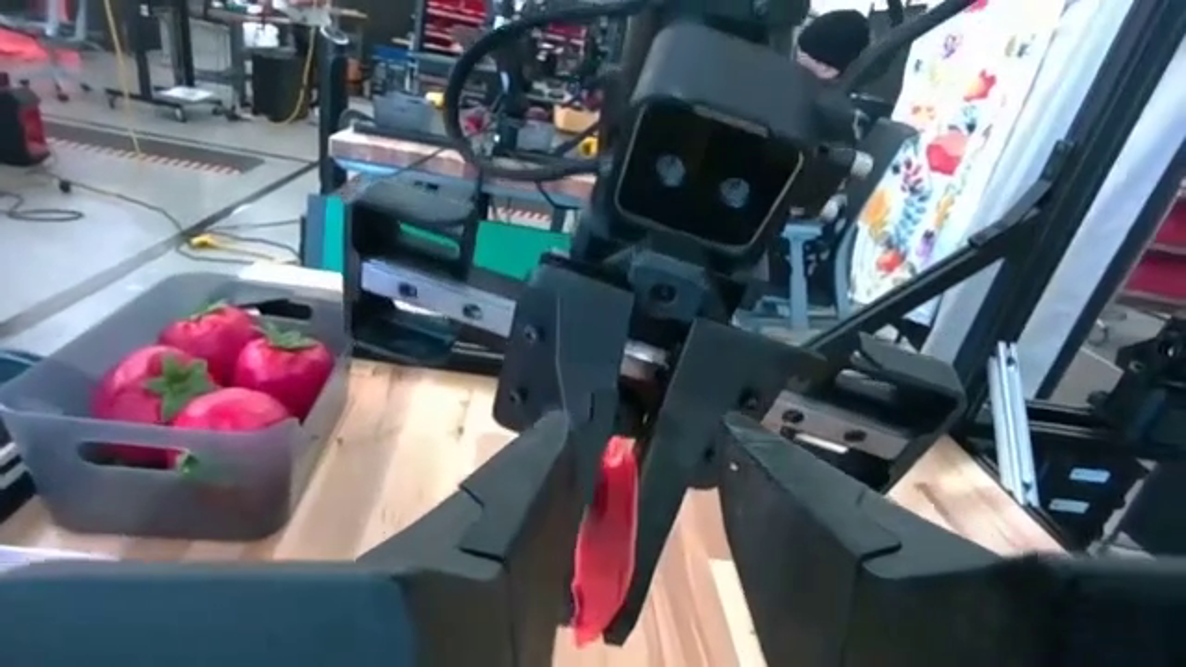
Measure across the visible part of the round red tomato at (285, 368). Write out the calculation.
True span: about 5.8 cm
Edge pixels: (246, 347), (321, 387)
Span in pixels = sqrt((321 - 246)^2 + (387 - 347)^2) = 85 px
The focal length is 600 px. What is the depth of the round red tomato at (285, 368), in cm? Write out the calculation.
Distance = focal length * true span / span in pixels = 600 * 5.8 / 85 = 40.9 cm
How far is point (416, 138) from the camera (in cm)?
159.6
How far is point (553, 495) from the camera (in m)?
0.078
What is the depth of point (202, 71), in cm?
467.3
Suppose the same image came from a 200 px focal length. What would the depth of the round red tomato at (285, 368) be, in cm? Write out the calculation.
Distance = focal length * true span / span in pixels = 200 * 5.8 / 85 = 13.6 cm
